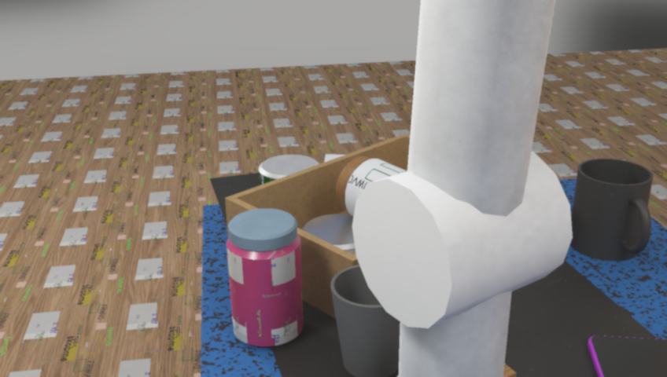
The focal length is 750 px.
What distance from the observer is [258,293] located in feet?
2.18

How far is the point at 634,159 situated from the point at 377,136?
4.216 feet

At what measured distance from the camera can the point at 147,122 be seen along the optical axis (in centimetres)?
422.9

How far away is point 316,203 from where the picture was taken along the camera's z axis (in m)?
0.92

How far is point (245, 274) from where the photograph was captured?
66.0cm

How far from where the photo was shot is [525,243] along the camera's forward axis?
45.8 centimetres

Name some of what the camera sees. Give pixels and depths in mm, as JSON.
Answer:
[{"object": "cup", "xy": [364, 327], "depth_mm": 620}]

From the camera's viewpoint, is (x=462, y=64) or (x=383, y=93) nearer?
(x=462, y=64)

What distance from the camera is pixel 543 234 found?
466 millimetres

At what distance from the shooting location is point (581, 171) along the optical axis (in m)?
0.84

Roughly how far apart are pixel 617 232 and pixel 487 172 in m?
0.46

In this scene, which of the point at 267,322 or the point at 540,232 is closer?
the point at 540,232

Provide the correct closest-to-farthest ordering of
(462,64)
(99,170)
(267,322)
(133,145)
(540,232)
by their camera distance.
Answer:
(462,64)
(540,232)
(267,322)
(99,170)
(133,145)

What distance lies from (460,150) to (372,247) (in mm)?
98

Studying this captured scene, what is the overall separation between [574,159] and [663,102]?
3.973 ft

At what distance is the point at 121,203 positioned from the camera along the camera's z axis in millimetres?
3236

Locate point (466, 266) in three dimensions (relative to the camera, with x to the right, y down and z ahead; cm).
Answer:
(7.7, 4.5, 43.2)

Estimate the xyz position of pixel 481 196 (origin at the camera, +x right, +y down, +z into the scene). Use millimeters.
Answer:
(87, 5, 438)
